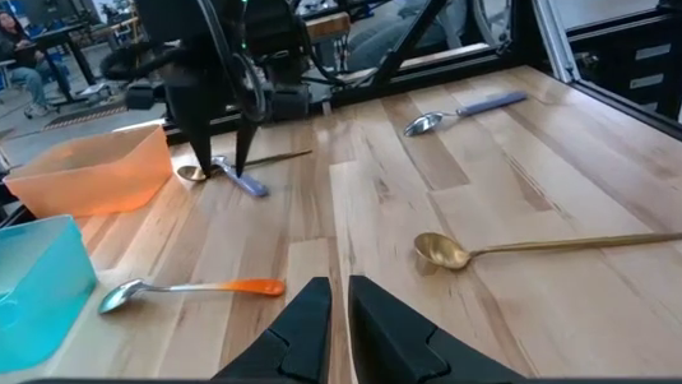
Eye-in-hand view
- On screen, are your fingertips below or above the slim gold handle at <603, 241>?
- In the image, the fingertips are below the slim gold handle at <603, 241>.
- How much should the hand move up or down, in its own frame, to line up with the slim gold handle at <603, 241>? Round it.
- Move 5 centimeters down.
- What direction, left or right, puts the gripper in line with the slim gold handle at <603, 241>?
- Looks like right.
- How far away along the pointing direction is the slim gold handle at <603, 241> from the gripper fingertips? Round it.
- Roughly 17 centimeters ahead of the tips.
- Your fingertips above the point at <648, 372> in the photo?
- Yes.
